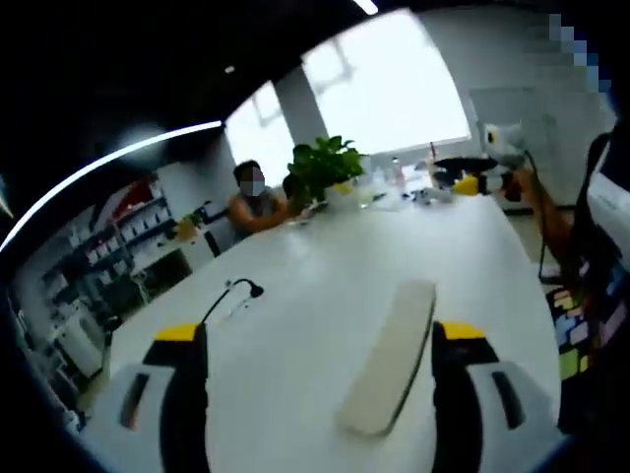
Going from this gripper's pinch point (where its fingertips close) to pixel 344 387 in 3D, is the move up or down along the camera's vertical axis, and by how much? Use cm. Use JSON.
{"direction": "down", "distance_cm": 13.7}

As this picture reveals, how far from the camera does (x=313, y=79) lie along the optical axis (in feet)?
7.734

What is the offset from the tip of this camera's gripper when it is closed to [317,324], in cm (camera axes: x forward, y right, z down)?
(20.6, -0.5, 10.5)

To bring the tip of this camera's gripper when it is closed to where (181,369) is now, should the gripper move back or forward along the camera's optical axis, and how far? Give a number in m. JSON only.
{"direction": "back", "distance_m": 0.069}

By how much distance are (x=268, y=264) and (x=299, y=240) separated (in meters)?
0.171

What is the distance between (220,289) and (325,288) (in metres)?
0.378

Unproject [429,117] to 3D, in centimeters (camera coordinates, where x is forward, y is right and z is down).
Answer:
(192.9, 128.7, -138.9)

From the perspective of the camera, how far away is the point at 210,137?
4061mm

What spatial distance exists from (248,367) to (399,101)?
2.746m

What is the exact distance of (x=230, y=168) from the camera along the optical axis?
13.436 ft

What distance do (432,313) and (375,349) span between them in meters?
0.101

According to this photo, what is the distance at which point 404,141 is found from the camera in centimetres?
222.3

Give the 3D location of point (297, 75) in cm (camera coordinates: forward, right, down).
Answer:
(242.4, -36.6, -239.8)

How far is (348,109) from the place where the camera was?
2.366 metres

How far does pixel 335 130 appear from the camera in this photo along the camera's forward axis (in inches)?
102.31

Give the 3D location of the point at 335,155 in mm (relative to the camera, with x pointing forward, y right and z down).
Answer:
(944, 64, -381)

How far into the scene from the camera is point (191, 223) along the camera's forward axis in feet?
8.136

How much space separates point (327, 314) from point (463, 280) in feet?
0.822

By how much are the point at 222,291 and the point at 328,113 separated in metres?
2.723

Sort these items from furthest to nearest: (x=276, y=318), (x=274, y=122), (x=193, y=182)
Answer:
(x=193, y=182) → (x=274, y=122) → (x=276, y=318)

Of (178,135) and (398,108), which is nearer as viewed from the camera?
(398,108)

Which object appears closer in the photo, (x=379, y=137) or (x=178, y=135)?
(x=379, y=137)

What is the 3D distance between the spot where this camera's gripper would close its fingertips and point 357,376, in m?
0.161

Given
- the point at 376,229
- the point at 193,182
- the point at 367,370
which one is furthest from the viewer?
the point at 193,182

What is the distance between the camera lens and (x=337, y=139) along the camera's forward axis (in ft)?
3.034

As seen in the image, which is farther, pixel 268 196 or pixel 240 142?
pixel 240 142

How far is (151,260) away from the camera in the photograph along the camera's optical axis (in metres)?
2.025
